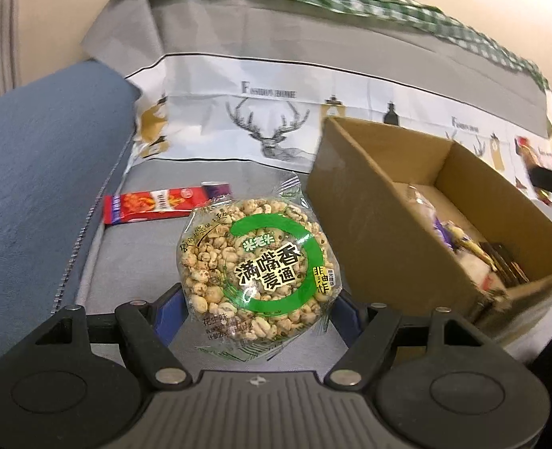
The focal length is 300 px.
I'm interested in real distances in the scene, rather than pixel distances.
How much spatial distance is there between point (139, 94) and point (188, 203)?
0.806 ft

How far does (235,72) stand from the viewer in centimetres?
57.4

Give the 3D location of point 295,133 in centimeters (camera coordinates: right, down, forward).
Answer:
(4.3, -20.3, 64.2)

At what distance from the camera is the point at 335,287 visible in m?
0.134

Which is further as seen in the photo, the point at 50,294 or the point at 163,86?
the point at 163,86

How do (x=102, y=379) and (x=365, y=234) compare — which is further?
(x=365, y=234)

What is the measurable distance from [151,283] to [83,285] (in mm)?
73

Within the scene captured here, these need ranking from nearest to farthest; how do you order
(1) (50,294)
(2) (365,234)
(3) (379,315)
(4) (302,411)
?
(4) (302,411), (3) (379,315), (1) (50,294), (2) (365,234)

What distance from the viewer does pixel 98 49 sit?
439mm

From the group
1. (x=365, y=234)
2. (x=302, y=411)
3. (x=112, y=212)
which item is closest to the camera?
(x=302, y=411)

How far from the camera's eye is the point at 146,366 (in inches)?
2.43

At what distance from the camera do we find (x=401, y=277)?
242mm

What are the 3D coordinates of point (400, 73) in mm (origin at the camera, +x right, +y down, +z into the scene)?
(332, -393, 664)

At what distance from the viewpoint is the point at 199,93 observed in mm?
566

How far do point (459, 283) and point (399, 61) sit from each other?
69.7 centimetres

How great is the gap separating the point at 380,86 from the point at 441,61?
253 mm

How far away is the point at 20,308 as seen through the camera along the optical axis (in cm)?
13.5

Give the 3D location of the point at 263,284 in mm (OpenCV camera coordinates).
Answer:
(-5, 26, 129)

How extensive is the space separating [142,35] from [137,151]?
0.239 m

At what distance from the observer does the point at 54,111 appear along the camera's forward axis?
232 mm

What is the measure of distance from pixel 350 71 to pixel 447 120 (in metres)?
0.344

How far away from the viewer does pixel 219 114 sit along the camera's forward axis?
59.4 cm

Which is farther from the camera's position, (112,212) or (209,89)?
(209,89)
